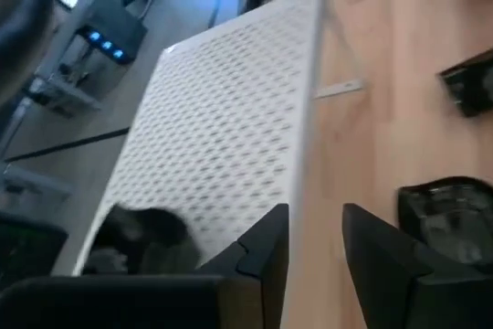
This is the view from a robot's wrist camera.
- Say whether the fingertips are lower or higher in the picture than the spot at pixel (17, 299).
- Higher
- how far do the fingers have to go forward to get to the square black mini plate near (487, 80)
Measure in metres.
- 0.193m
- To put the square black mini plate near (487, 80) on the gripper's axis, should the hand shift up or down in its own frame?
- Up
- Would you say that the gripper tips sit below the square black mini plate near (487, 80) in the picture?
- Yes
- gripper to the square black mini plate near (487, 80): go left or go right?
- Right
